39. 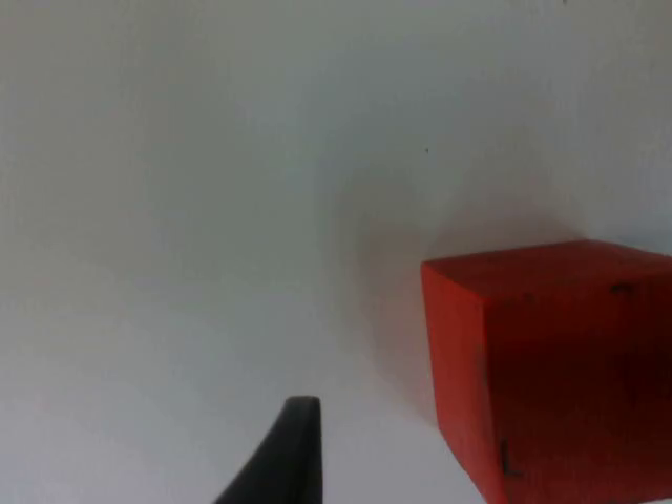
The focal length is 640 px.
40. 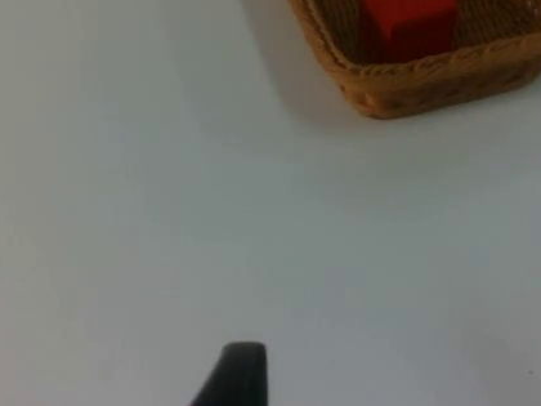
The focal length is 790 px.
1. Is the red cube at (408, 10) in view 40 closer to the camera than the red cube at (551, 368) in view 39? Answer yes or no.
no
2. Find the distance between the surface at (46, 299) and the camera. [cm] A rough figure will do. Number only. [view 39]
17
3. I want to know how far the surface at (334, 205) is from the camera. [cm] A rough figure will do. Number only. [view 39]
18
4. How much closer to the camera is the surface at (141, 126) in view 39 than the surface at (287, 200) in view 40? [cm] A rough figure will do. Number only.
33
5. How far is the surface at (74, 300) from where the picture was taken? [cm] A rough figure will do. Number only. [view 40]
46
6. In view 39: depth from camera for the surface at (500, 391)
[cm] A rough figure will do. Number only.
13
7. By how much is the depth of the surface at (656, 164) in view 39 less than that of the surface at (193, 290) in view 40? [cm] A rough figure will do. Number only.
28
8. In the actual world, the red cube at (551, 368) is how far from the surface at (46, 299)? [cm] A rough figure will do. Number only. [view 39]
13
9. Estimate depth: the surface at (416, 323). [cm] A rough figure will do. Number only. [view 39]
18
